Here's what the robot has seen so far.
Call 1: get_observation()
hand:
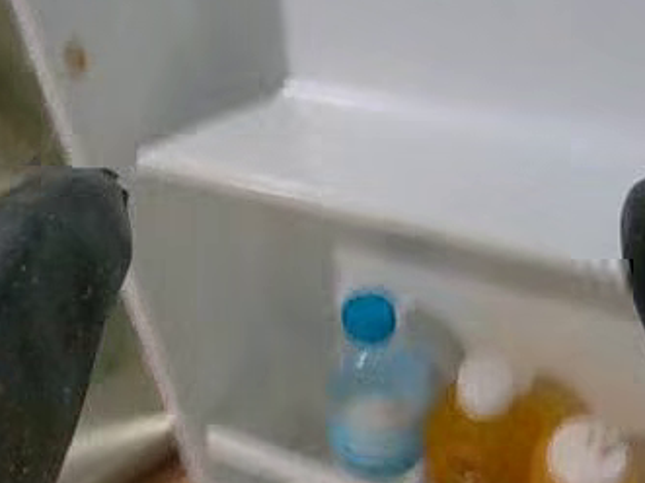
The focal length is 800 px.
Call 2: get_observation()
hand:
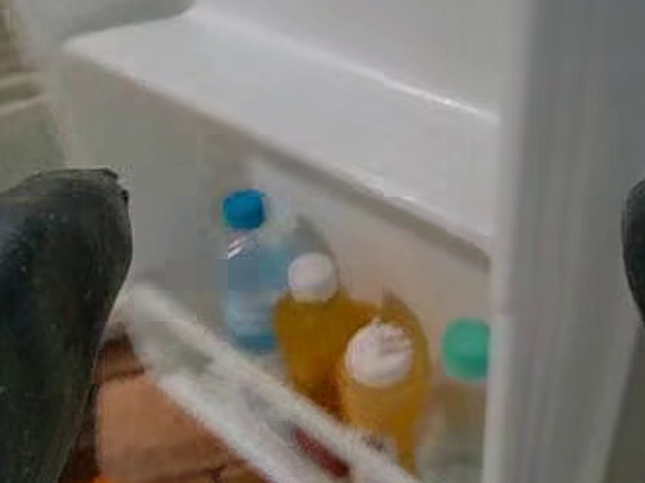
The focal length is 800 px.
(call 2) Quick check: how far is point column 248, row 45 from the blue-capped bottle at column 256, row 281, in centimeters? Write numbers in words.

Seventeen centimetres

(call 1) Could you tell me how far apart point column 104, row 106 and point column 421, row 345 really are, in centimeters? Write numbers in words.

Twenty-one centimetres

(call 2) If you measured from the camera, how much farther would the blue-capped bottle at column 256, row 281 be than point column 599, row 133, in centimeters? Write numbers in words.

Twenty-nine centimetres

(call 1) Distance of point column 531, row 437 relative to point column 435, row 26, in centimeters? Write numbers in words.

Twenty-two centimetres

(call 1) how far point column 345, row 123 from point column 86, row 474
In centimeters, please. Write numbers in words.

Forty-two centimetres

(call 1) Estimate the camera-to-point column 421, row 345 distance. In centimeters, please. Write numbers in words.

Forty-four centimetres

